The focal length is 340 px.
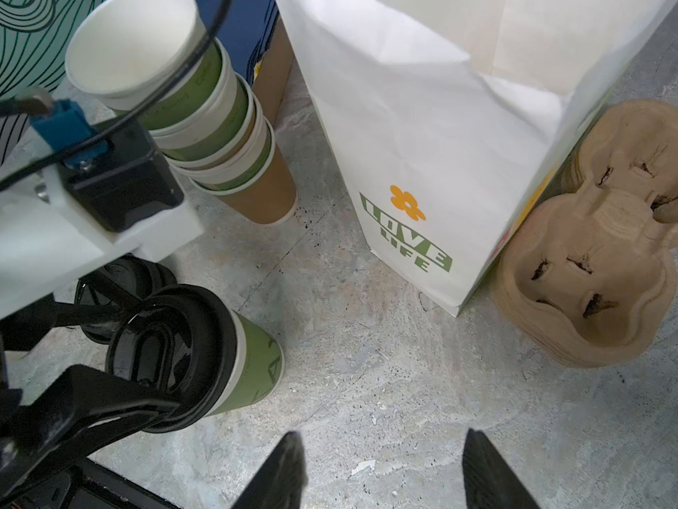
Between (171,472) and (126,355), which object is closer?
(126,355)

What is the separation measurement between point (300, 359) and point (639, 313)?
0.916ft

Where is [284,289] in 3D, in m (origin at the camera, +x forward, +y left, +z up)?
(0.366, 0.054, -0.035)

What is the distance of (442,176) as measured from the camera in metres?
0.130

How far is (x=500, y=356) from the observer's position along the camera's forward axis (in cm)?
28.6

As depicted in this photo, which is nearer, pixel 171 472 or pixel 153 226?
pixel 153 226

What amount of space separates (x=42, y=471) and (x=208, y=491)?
0.189 metres

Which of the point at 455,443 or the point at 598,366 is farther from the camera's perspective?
the point at 455,443

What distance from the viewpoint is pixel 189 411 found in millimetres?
224

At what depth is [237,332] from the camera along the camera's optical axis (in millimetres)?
249

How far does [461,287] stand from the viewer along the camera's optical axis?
0.216 metres

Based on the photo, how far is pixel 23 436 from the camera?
14.4 cm

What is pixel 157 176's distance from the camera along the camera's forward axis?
13.9 cm

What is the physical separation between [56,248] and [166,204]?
0.039 metres

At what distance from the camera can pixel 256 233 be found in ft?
1.309

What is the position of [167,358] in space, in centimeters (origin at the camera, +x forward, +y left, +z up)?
(22.3, 10.4, -6.0)

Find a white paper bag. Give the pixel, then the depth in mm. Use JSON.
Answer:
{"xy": [448, 119], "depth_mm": 100}

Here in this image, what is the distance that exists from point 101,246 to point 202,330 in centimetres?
9.6

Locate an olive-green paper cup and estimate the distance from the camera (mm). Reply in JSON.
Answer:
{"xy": [256, 363], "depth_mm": 282}
